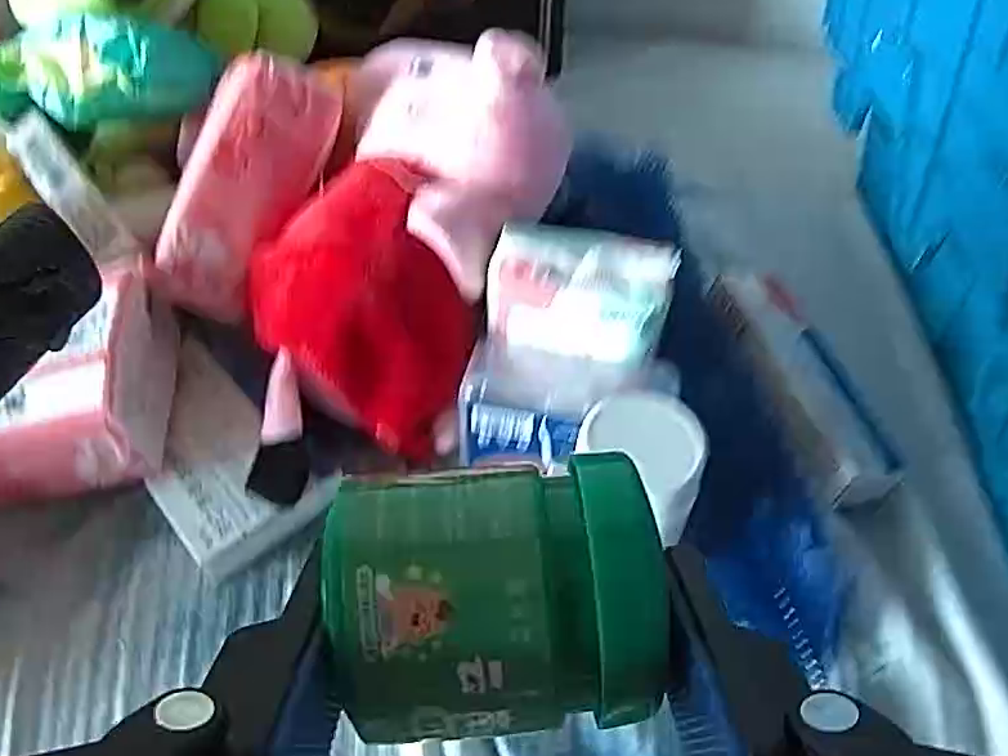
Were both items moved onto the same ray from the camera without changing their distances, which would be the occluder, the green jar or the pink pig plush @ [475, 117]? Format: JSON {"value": "the green jar"}
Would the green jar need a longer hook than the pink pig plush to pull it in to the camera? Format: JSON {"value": "no"}
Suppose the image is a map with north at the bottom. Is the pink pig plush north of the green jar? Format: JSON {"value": "no"}
